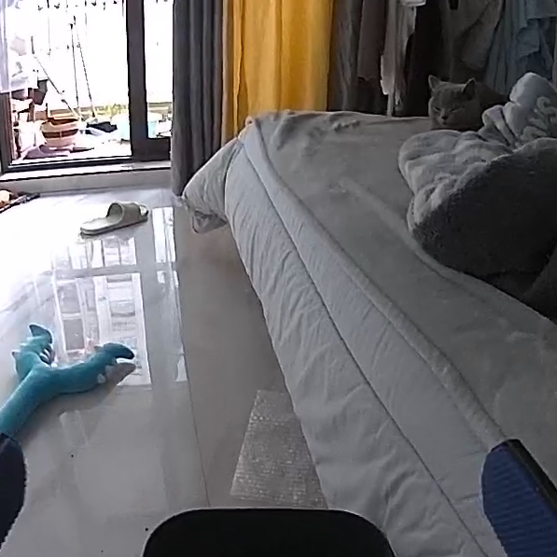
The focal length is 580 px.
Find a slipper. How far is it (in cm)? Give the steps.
Location: (122, 215)
Endpoints: (81, 225), (145, 208)
Span in the image = √((145 − 81)² + (225 − 208)²) = 66 px
Physical span ≈ 22.7 cm
Depth = focal length × physical span / span in the image = 580 × 22.7 / 66 = 199.5 cm
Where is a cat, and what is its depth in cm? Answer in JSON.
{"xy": [459, 105], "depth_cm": 105.4}
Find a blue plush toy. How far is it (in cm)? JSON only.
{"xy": [45, 379], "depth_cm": 105.9}
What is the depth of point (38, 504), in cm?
83.0
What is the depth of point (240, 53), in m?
1.962
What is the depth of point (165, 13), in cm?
216.5
